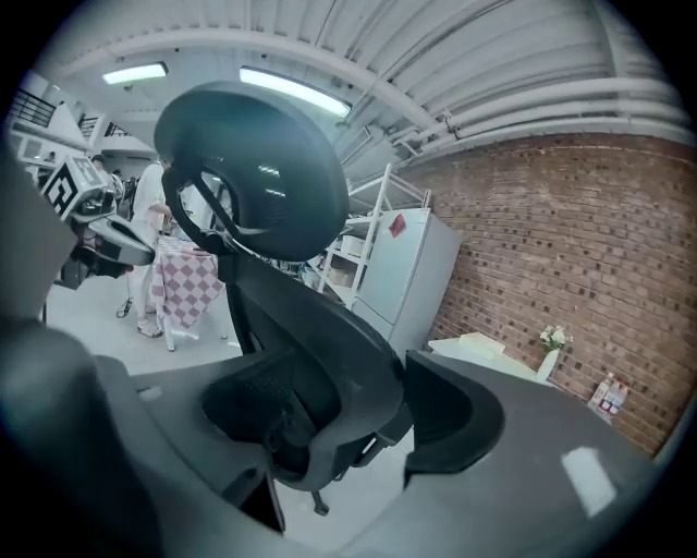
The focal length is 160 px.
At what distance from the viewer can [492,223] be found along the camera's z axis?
1.074m

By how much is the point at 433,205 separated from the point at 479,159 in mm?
696

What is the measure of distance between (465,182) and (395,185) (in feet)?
2.391

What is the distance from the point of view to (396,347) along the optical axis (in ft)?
4.078

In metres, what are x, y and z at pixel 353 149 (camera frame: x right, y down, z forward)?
(0.094, -1.879, 2.185)

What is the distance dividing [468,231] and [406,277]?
82.1cm

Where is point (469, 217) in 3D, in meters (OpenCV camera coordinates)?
(1.134, -0.508, 1.275)

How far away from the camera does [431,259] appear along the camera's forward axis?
113.6 centimetres

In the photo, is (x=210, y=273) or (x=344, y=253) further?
(x=344, y=253)

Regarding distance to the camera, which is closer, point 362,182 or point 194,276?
point 194,276

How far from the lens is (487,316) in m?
1.019

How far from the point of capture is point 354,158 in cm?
240.4

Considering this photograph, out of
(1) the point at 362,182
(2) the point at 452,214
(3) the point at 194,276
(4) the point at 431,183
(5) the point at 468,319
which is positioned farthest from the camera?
(1) the point at 362,182

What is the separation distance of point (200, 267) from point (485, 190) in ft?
7.941

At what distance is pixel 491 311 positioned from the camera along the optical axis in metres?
0.998

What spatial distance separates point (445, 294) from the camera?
138.8 centimetres

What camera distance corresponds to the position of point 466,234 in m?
1.289

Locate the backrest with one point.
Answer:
(326, 359)
